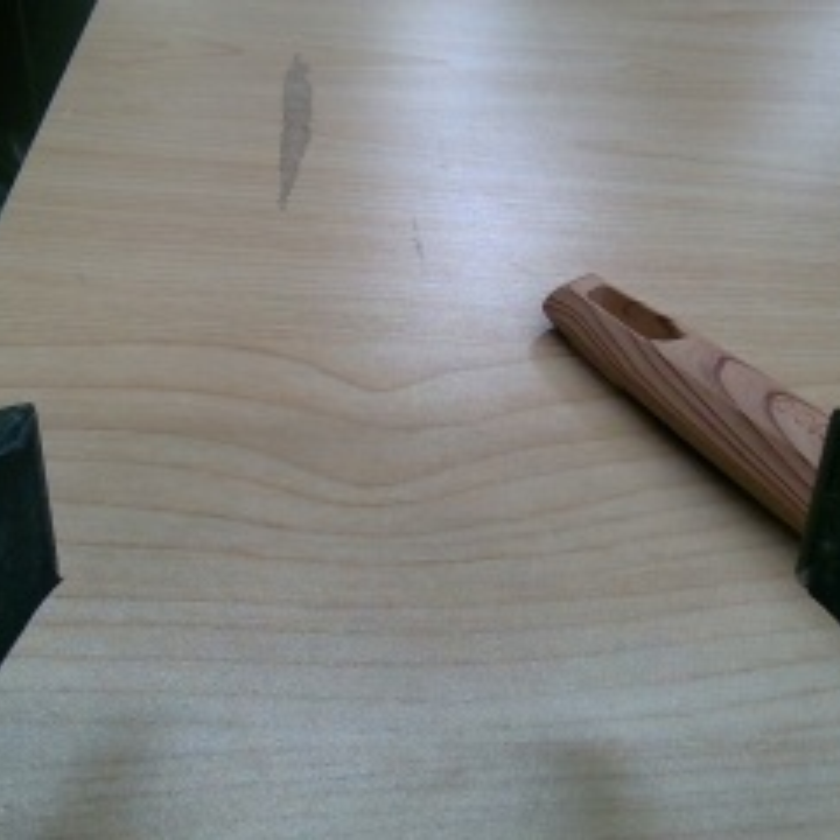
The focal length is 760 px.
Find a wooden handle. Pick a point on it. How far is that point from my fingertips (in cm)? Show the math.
Where the fingertips would meet: at (414, 433), depth ≈ 11.2 cm
Wooden handle: at (736, 414), depth ≈ 14.5 cm
Ahead = object depth - fingertip depth = 14.5 - 11.2 = 3.3 cm
Right of the fingertips ≈ 6.5 cm
Down from the fingertips ≈ -0.3 cm
Straight-line distance = √(ahead² + right² + down²) = √(3.3² + 6.5² + (-0.3)²) = 7.3 cm
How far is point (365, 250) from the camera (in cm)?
19.3
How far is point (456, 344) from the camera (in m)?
0.172
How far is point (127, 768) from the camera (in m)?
0.109
